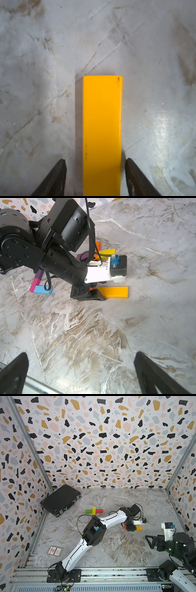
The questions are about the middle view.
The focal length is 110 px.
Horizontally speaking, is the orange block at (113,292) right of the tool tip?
yes
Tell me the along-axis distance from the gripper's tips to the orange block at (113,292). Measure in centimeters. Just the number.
22.6
